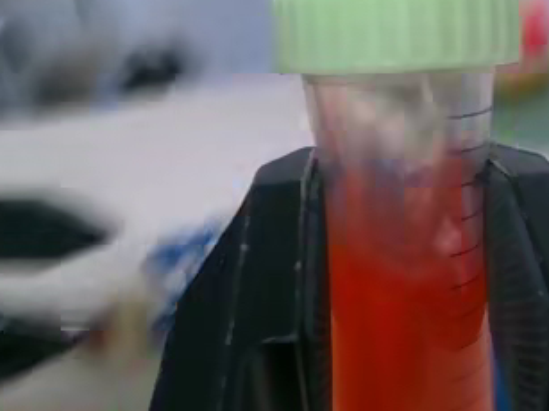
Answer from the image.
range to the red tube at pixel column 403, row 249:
92 millimeters.
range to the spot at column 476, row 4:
78 millimeters.
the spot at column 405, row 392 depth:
102 millimeters.
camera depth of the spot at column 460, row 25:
78 millimeters.
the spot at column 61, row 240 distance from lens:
258 millimeters.
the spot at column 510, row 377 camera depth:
81 millimeters.
